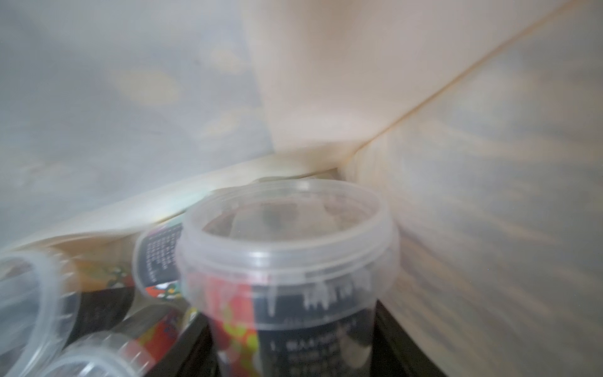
[request] How far do you reckon point column 62, row 324 is from point column 206, row 320?
(a) 1 in (b) 2 in (c) 4 in
[reply] c
[request] In this picture, how far from the camera is point column 206, row 320?
(a) 3 in (b) 2 in
[reply] a
[request] Quick one: depth of point column 62, row 294?
(a) 4 in (b) 3 in
[reply] a
[request] How far are point column 357, row 317 and point column 77, row 305 from each other?
(a) 9 in (b) 6 in (c) 4 in
[reply] b
[request] How far from point column 62, row 294 is point column 195, row 106?
(a) 5 in (b) 1 in (c) 10 in (d) 3 in
[reply] a
[request] Which has the lower depth value, point column 195, row 106 or point column 77, row 305?
(a) point column 195, row 106 (b) point column 77, row 305
[reply] a
[request] If I'm looking through this camera, how far away is point column 62, row 324?
(a) 2 in (b) 4 in
[reply] b
[request] Find the depth of point column 382, row 352.
(a) 2 in (b) 4 in (c) 3 in
[reply] c
